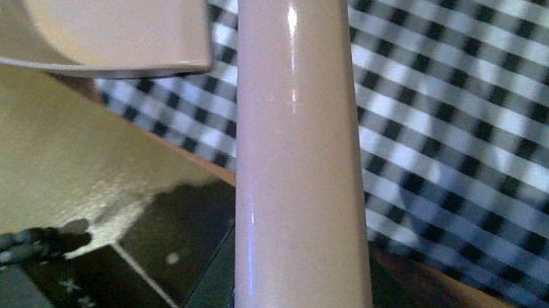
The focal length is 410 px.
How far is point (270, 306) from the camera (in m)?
0.066
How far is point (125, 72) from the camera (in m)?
0.236
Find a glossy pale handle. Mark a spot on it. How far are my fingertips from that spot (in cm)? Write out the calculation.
Where the fingertips would meet: at (282, 229), depth ≈ 10.0 cm
Glossy pale handle: at (303, 303), depth ≈ 6.5 cm
Forward = object depth − fingertip depth = 6.5 − 10.0 = -3.5 cm
Right of the fingertips ≈ 0.1 cm
Down from the fingertips ≈ 0.4 cm
Straight-line distance = √(forward² + right² + down²) = √((-3.5)² + 0.1² + 0.4²) = 3.5 cm
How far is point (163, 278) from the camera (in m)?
0.711
